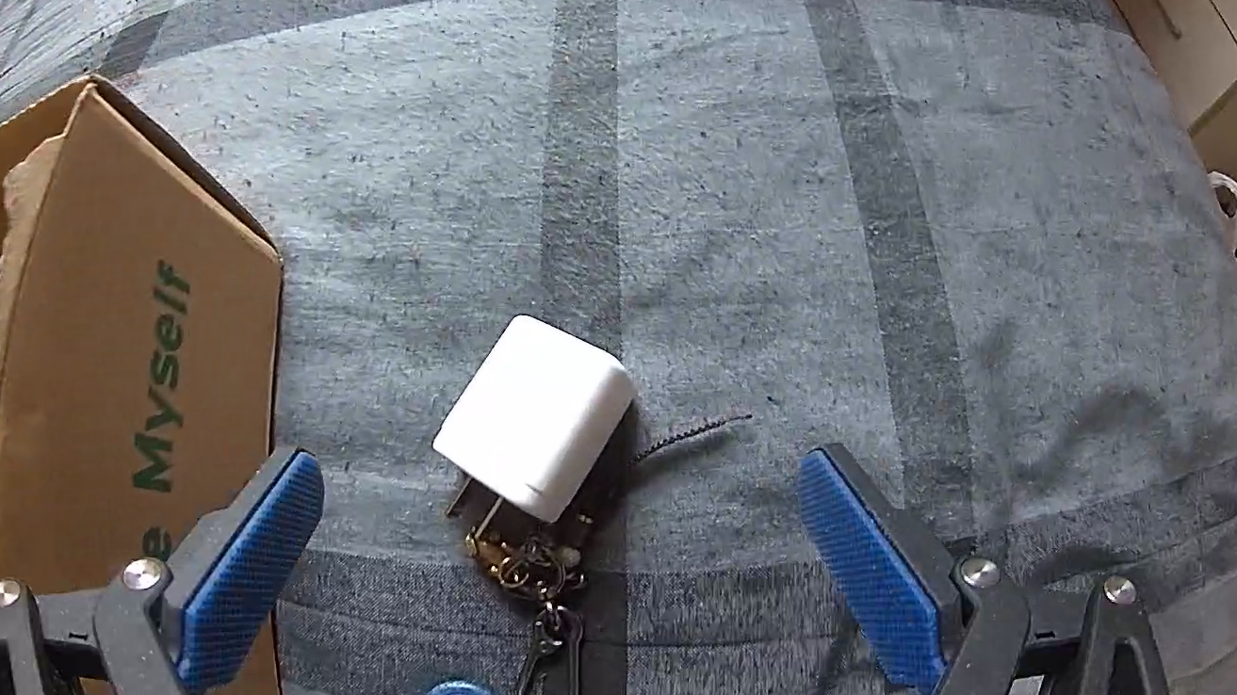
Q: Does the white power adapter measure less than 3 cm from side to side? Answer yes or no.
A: no
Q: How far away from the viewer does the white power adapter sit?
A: approximately 15.9 cm
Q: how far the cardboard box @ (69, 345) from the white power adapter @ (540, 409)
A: approximately 12.7 cm
